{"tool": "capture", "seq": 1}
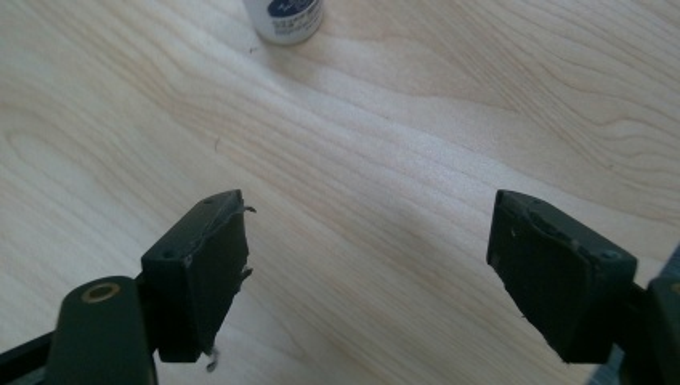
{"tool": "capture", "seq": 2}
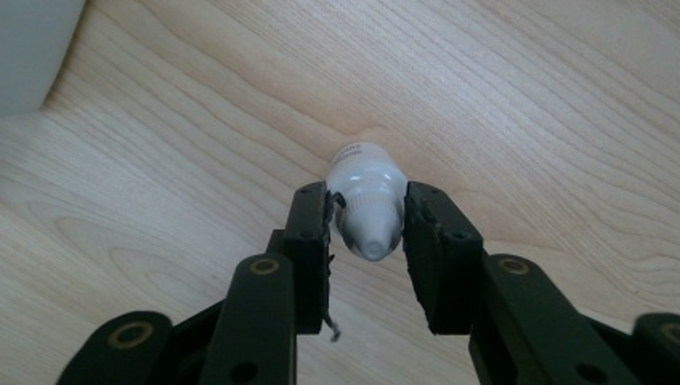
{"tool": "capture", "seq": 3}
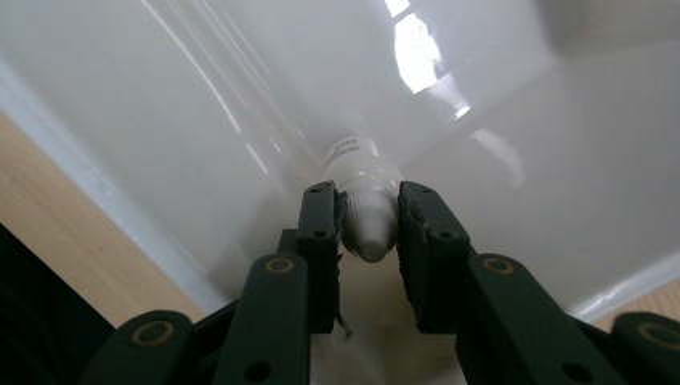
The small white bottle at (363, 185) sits 0.107 m from the camera.
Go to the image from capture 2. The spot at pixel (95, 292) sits 0.184 m from the camera.
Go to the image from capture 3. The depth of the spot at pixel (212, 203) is 0.196 m.
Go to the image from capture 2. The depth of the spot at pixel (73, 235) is 0.176 m.
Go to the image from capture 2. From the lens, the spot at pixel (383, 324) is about 0.184 m away.
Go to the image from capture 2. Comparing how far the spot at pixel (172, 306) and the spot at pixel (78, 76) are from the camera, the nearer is the spot at pixel (78, 76).
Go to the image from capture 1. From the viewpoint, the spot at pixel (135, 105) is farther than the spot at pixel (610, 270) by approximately 0.083 m.
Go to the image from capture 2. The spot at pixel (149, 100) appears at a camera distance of 0.156 m.
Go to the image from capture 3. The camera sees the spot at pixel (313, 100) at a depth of 0.177 m.
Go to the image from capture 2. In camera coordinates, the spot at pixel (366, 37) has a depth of 0.146 m.
